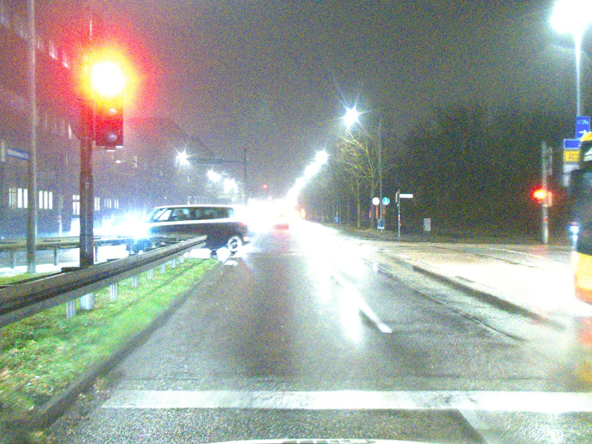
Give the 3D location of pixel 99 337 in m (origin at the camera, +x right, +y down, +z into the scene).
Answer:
(-2.30, 1.29, 7.01)

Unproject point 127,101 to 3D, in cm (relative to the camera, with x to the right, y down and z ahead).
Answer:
(-243, -166, 861)

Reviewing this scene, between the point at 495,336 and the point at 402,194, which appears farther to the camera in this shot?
the point at 402,194

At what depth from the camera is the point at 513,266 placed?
1820cm

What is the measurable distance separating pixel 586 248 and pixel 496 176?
46.4 metres

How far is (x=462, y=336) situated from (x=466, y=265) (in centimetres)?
1152

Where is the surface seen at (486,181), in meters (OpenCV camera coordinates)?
(19.97, -4.09, 62.43)

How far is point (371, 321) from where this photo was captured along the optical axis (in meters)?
8.89

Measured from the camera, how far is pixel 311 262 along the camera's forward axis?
19478mm

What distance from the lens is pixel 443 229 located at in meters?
56.1

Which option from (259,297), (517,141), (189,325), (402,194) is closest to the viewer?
(189,325)

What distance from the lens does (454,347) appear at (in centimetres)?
735

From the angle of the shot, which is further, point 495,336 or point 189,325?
point 189,325

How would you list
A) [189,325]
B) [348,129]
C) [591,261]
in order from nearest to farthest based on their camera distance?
[189,325] < [591,261] < [348,129]

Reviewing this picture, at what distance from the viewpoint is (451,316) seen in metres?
9.46

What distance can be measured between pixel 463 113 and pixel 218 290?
2449 inches

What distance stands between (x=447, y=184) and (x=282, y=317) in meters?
64.6

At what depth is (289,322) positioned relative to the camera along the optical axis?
894cm

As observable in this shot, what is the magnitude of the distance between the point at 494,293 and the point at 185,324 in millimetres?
6711

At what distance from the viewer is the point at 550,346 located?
24.4 feet

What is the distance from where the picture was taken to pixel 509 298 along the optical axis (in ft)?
37.9

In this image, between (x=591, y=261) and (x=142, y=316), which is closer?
(x=142, y=316)

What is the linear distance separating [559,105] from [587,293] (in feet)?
61.2
